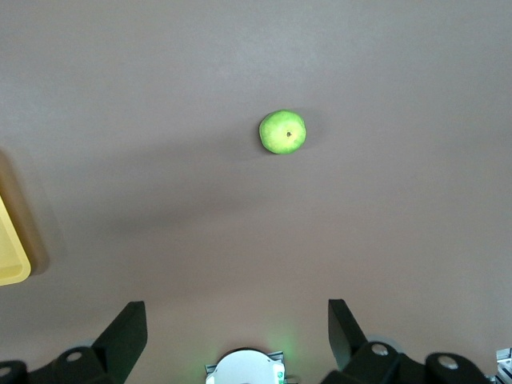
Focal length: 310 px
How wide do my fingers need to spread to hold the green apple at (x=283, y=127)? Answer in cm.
about 7.7cm
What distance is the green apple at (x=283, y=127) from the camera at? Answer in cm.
about 50.9cm
